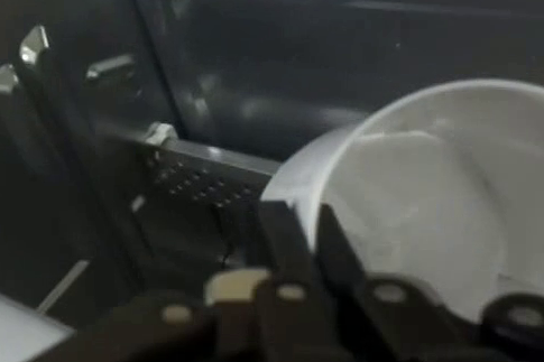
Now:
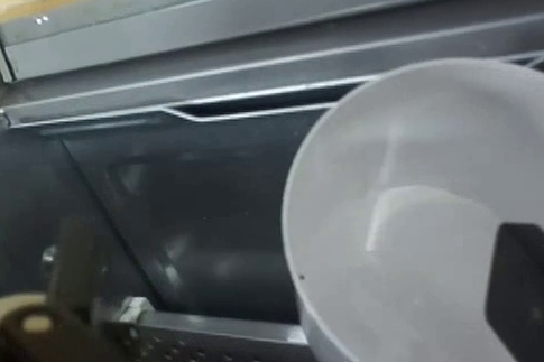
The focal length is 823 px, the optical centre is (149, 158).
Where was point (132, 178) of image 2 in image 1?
[181, 8]
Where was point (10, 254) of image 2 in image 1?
[59, 64]
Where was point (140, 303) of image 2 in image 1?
[166, 129]
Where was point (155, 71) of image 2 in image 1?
out of view
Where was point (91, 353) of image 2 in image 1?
on the gripper
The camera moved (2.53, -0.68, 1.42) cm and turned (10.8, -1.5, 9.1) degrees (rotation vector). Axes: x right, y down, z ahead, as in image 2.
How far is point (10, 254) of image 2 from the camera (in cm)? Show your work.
In image 1: (59, 64)
Lens distortion: small
Without the rotation = (59, 64) rotated by (-10.8, 1.5, -9.1) degrees = (80, 233)
Disparity in x = 80 - 10 = 70 px
Pixels from centre = 80 - 149 = -69 px
Depth = (focal length · move right - pixels from centre · move ahead) / disparity = (823 · 2.53 - (-69) · 1.42) / 70 = (2082.19 - (-97.98)) / 70 = 2180.17 / 70 = 31.1 cm
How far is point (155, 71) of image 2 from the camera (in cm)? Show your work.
In image 1: out of view, so can't triangulate
Estimated depth ≈ 26.4 cm
